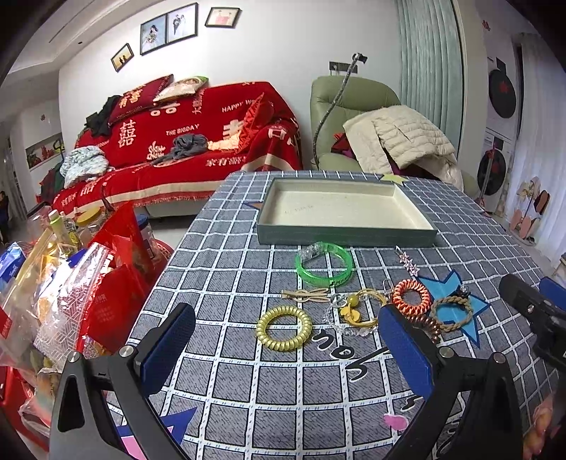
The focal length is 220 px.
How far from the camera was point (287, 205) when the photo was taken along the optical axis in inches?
17.03

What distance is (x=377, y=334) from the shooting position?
19.7 cm

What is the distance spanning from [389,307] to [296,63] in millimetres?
2048

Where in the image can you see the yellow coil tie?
(284, 327)

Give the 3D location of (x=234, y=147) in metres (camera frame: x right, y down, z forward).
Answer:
(-0.342, -0.638, 1.345)

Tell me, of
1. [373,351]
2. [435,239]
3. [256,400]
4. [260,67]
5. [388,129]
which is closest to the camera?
[256,400]

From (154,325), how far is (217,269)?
0.115m

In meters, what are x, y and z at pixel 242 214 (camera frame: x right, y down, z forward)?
(-0.083, -0.053, 0.410)

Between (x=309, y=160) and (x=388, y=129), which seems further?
(x=309, y=160)

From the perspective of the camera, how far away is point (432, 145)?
68.4cm

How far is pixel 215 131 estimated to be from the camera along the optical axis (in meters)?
1.472

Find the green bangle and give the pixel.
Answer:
(324, 264)

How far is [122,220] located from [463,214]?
86.0cm

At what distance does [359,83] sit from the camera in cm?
118.8

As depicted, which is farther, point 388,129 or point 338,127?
point 338,127

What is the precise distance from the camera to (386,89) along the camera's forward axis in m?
1.210

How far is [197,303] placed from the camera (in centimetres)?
23.9

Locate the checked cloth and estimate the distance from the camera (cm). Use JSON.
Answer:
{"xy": [226, 269], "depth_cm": 28.5}

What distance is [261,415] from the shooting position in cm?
13.6

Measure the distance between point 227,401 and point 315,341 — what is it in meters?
0.102

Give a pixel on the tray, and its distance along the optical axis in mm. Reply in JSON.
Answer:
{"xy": [345, 237], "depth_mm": 309}
